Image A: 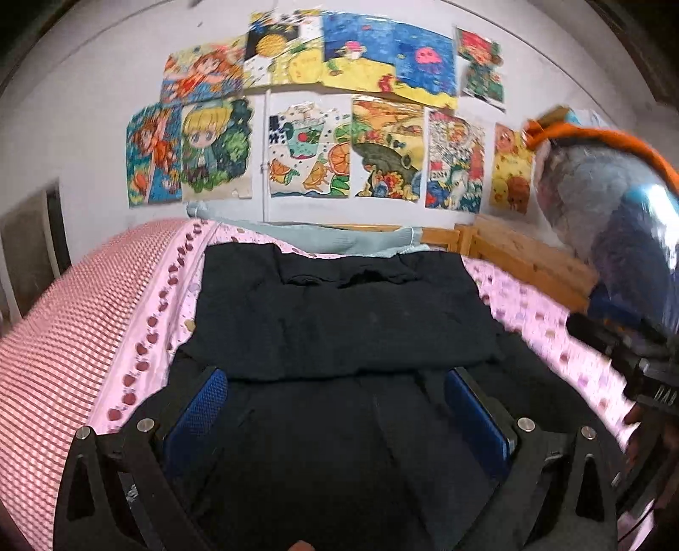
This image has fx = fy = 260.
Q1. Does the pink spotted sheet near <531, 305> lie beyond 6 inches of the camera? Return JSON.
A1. {"result": true}

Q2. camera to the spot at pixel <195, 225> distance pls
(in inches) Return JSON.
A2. {"result_in": 18.3}

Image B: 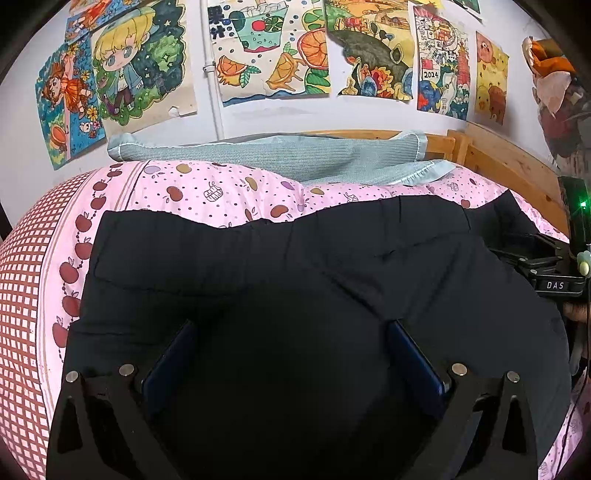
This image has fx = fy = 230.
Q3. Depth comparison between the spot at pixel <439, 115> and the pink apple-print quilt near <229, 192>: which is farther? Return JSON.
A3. {"result": "spot at pixel <439, 115>"}

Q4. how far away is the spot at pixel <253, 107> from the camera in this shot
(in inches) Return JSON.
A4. {"result_in": 17.3}

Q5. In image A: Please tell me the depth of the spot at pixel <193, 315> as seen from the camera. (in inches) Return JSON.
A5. {"result_in": 12.7}

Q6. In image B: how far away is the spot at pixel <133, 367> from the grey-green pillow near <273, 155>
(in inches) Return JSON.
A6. {"result_in": 16.0}

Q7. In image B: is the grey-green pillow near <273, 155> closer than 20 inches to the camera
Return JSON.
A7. {"result": true}

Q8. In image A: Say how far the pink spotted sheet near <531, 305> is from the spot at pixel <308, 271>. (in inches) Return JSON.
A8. {"result_in": 16.6}

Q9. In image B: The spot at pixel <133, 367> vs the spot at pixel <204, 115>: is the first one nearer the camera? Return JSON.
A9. {"result": true}

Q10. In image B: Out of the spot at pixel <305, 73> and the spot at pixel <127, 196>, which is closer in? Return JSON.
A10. {"result": "spot at pixel <127, 196>"}

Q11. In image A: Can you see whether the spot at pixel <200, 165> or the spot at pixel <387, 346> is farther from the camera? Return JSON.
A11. {"result": "spot at pixel <200, 165>"}

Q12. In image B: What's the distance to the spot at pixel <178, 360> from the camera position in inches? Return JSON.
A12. {"result_in": 3.5}

